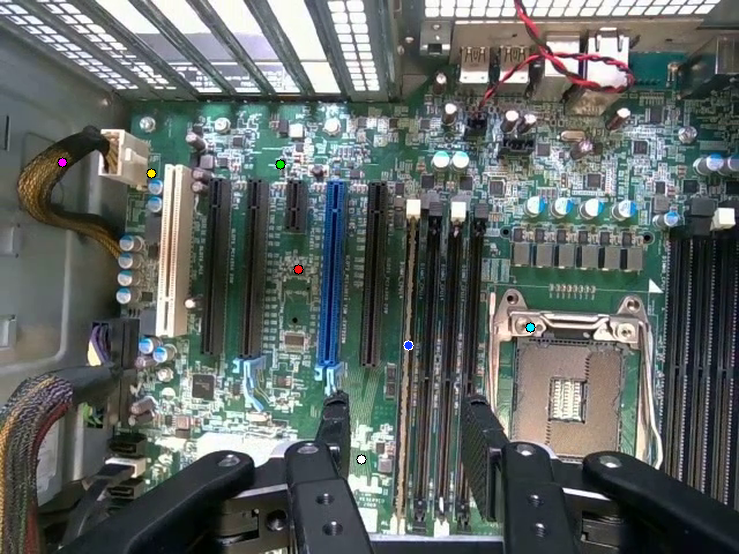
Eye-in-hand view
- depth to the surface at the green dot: 9.2 inches
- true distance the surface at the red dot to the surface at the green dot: 2.2 inches
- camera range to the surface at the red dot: 9.1 inches
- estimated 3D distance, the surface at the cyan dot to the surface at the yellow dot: 8.2 inches
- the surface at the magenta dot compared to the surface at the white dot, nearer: the surface at the magenta dot
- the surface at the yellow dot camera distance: 9.4 inches
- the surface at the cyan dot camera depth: 8.5 inches
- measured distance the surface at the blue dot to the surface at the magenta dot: 6.5 inches
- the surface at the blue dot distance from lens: 8.8 inches
